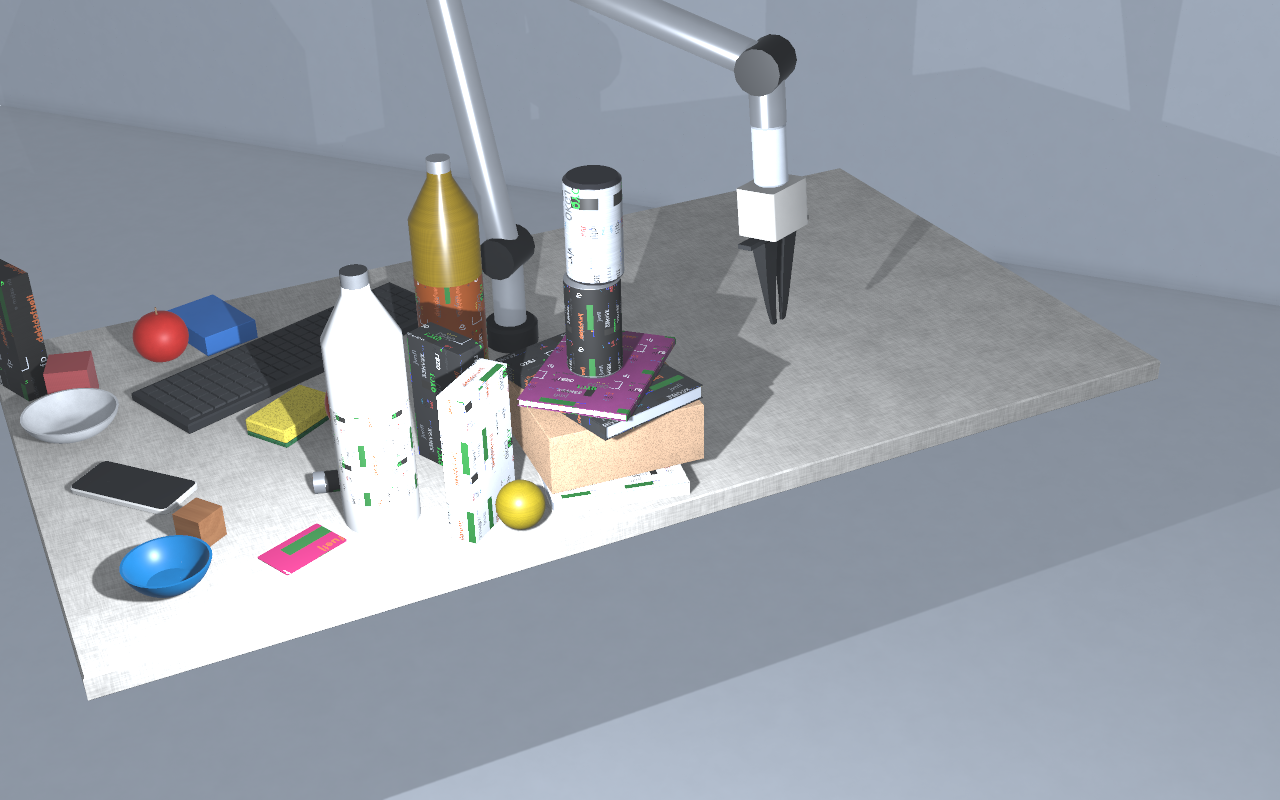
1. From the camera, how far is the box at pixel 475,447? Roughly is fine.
approx. 1.7 meters
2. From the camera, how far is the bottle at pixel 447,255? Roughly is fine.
approx. 2.0 meters
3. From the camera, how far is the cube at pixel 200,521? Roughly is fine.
approx. 1.8 meters
